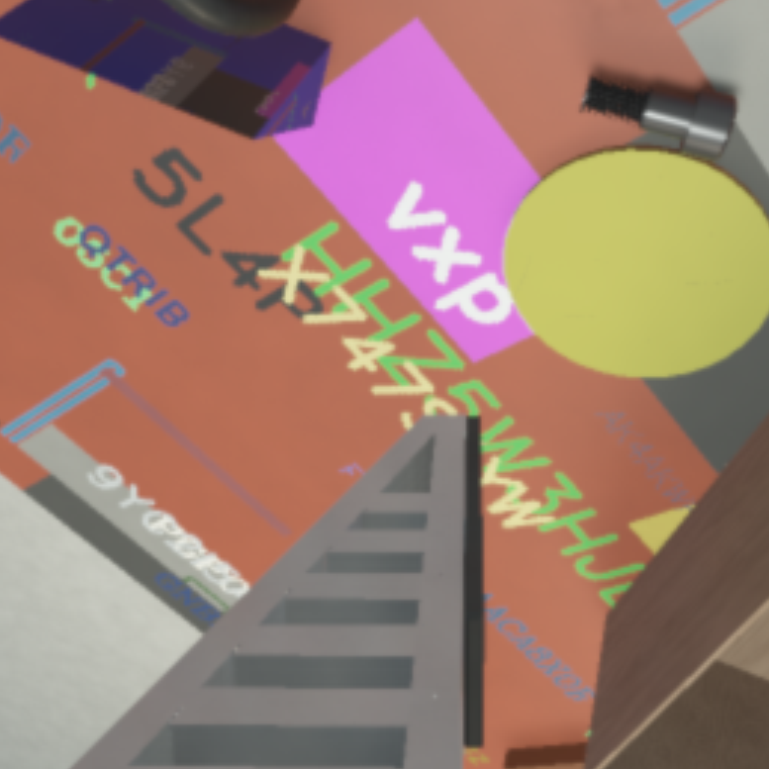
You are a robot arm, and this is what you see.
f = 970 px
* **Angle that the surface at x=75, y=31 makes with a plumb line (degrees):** 0
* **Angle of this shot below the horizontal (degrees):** 45
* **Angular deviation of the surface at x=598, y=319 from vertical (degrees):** 90
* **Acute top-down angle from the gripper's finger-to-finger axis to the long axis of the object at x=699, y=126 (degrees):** 10
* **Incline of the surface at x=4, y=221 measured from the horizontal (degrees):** 0
